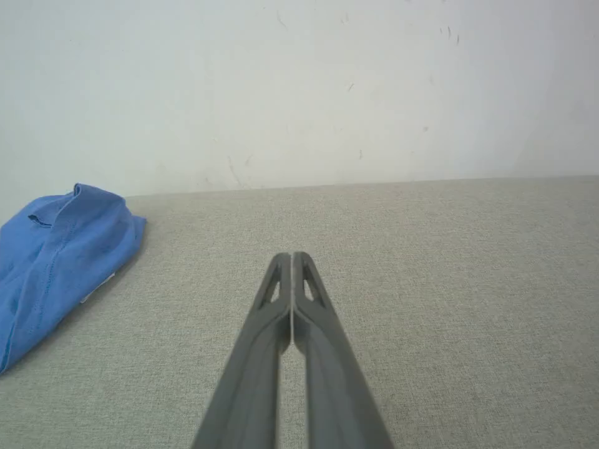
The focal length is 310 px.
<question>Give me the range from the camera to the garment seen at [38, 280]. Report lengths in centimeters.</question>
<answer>27.4</answer>
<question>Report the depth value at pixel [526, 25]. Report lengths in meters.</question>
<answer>0.499</answer>
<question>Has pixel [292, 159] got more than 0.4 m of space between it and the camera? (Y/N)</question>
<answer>Y.</answer>
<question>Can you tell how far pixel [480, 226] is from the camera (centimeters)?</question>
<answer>36.7</answer>
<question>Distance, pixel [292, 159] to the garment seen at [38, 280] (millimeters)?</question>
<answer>463</answer>
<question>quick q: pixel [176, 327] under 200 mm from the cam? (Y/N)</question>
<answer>N.</answer>
